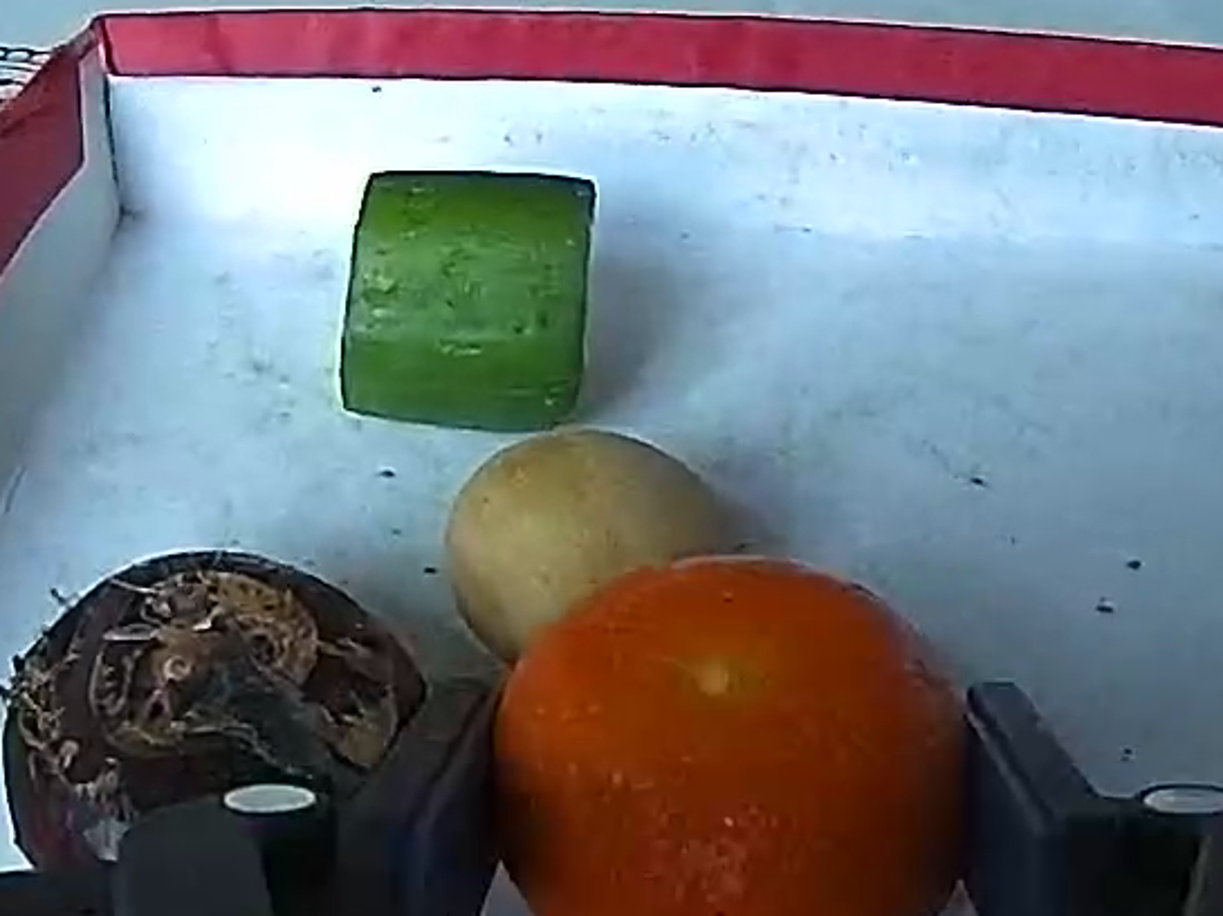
Turn the image upside down: which of the small yellow fruit at (562, 510) or the green cucumber chunk would now appear lower?
a) the green cucumber chunk b) the small yellow fruit
Answer: a
Suppose the photo is turned upside down. Does the green cucumber chunk end up nearer the top than the small yellow fruit at (562, 510)?
a) yes b) no
Answer: b
